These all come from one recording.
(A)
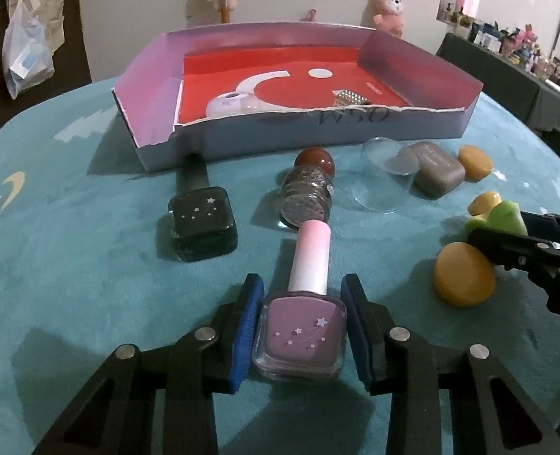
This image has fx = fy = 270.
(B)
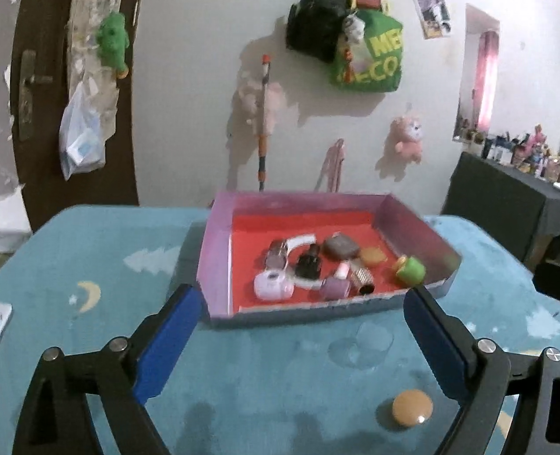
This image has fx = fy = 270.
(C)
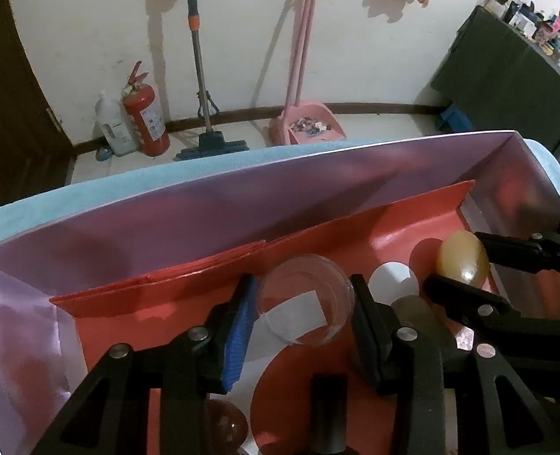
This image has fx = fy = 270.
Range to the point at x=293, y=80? 0.957 meters
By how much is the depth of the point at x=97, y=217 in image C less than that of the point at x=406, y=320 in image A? 0.037 meters
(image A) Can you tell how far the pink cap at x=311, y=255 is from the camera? 0.122 meters
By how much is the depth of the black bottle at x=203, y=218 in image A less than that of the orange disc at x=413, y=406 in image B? 0.044 meters
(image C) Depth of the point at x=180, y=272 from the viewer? 0.112 meters
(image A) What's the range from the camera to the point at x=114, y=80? 0.331 meters
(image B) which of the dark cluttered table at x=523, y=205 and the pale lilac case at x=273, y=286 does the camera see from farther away The dark cluttered table
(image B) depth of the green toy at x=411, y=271 0.331 meters
